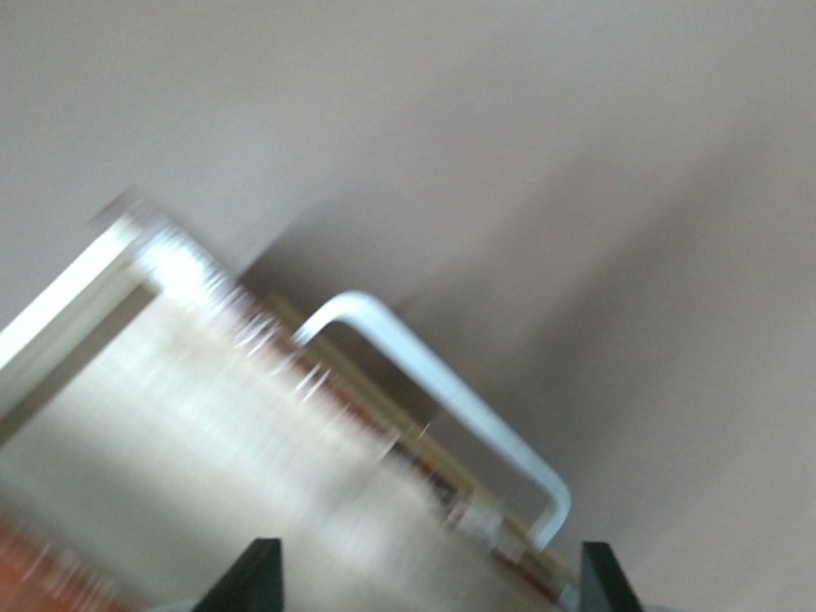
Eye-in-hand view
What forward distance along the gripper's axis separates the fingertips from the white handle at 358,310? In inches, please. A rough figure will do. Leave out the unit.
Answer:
7
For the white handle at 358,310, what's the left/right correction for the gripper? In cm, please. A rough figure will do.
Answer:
left: 6
